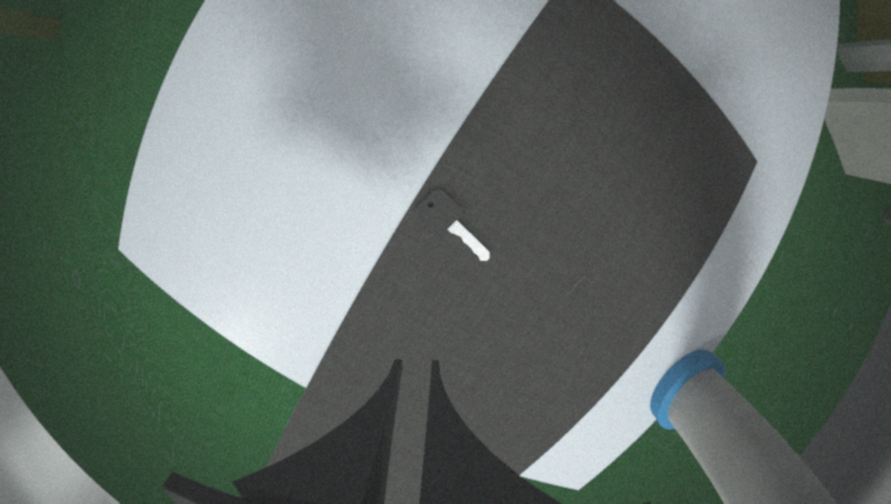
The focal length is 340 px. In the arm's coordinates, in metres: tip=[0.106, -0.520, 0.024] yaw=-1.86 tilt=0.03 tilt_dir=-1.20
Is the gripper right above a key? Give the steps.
Key: at (448, 219)
Spot straight below the gripper: (426, 271)
Offset right in the picture ≈ 0.013 m
Offset up in the picture ≈ 0.035 m
Picture right, in the arm's axes = (cos(yaw), sin(yaw)) = (cos(-1.86), sin(-1.86)) = (-0.285, -0.958)
Picture up, in the arm's axes = (-sin(yaw), cos(yaw)) = (0.958, -0.285)
Move = offset right × picture right + offset up × picture up = 0.013 × (-0.285, -0.958) + 0.035 × (0.958, -0.285) = (0.030, -0.022) m
Target = tip + move = (0.106, -0.520) + (0.030, -0.022) = (0.136, -0.542) m
Length of the move = √(0.030² + (-0.022)²) = 0.037 m
Lined up (within 0.02 m)? 0.037 ≥ 0.02, so no
